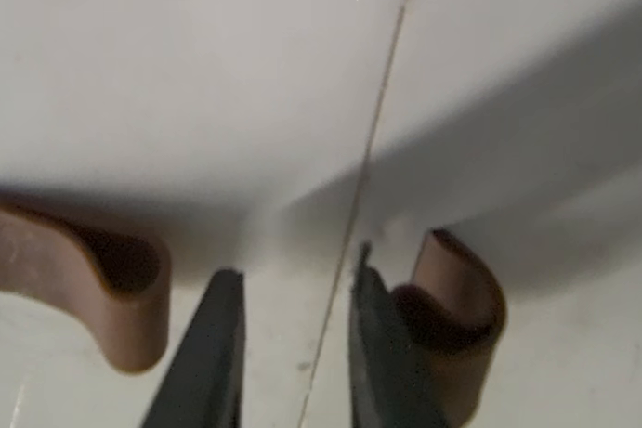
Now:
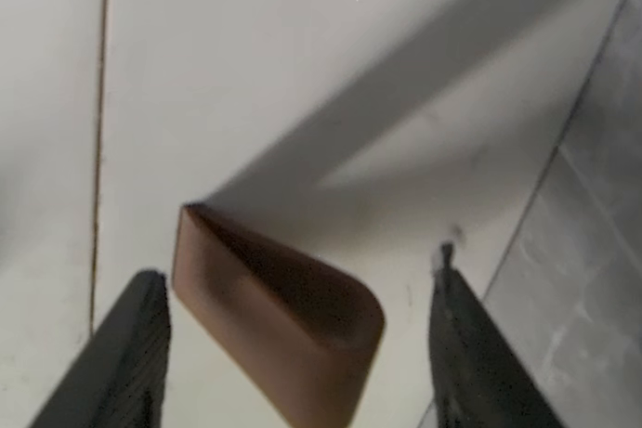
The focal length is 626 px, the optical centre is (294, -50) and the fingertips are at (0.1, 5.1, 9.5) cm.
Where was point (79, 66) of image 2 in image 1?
[364, 89]
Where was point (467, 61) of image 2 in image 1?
out of view
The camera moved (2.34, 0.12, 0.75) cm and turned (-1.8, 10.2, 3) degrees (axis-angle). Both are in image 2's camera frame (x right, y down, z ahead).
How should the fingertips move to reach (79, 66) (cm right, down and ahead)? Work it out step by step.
Match in image 1: (364, 89)
Lens distortion: small
Without the rotation = (364, 89) rotated by (1.8, -10.2, -3) degrees = (259, 67)
Disparity in x = 259 - 79 = 180 px
Pixels from centre = 259 - 294 = -35 px
Depth = (focal length · move right - pixels from centre · move ahead) / disparity = (626 · 2.34 - (-35) · 0.75) / 180 = (1464.84 - (-26.25)) / 180 = 1491.09 / 180 = 8.3 cm
Right of the camera = (x - centre x) · depth / focal length = (79 - 294) · 8.3 / 626 = -2.9 cm
Down from the camera = (y - centre y) · depth / focal length = (66 - (-50)) · 8.3 / 626 = 1.5 cm
From the fingertips = (right, down, depth) - fingertips = (-2.9, 1.5, 8.3) - (0.1, 5.1, 9.5) = (-3.0, -3.6, -1.2) cm
If I closed now, would that point be between the fingertips? no
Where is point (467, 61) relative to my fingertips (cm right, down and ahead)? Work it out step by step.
Match in image 1: out of view, so can't triangulate
Depth ≈ 9.7 cm
Right of the camera = (x - centre x) · depth / focal length = (467 - 294) · 9.7 / 626 = 2.7 cm
Down from the camera = (y - centre y) · depth / focal length = (61 - (-50)) · 9.7 / 626 = 1.7 cm
From the fingertips = (right, down, depth) - fingertips = (2.7, 1.7, 9.7) - (0.1, 5.1, 9.5) = (2.6, -3.4, 0.2) cm
If I closed now, would that point be between the fingertips? no
